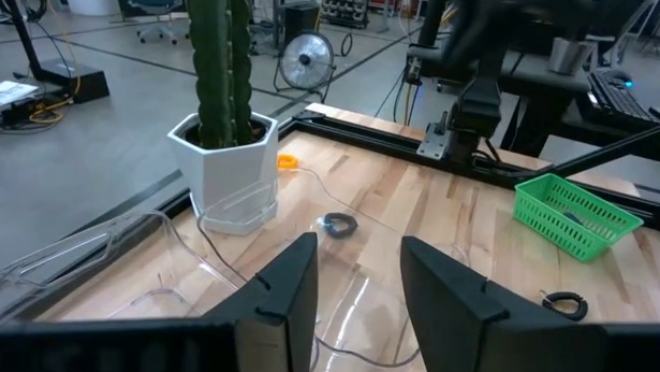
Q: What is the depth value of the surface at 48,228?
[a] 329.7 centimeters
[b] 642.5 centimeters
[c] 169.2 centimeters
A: c
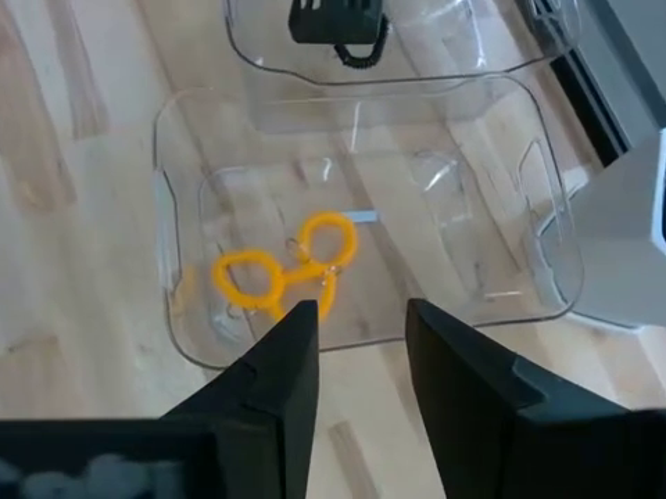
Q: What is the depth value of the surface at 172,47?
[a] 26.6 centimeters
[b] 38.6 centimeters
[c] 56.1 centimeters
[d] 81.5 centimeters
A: b
